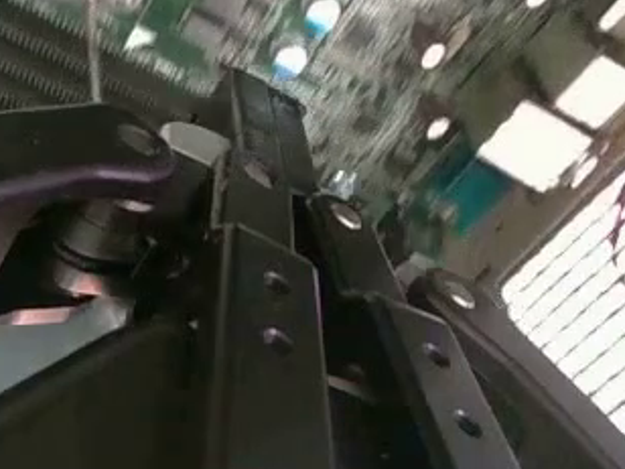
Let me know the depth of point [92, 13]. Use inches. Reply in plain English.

8 inches, roughly.

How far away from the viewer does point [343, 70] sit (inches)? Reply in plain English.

Point [343, 70] sits about 9 inches away.

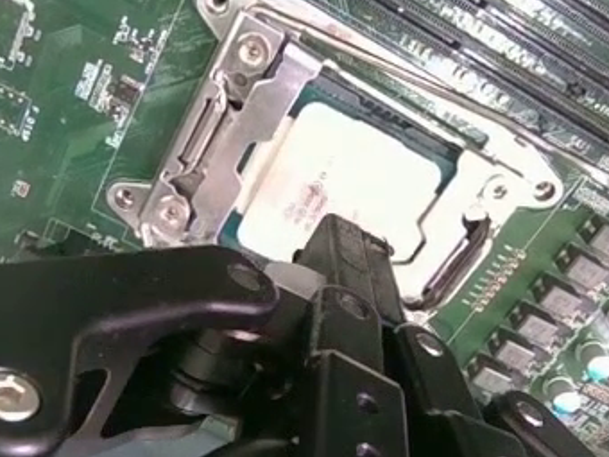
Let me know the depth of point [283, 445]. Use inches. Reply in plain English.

3 inches, roughly.

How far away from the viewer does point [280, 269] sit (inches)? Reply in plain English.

Point [280, 269] sits about 5 inches away.

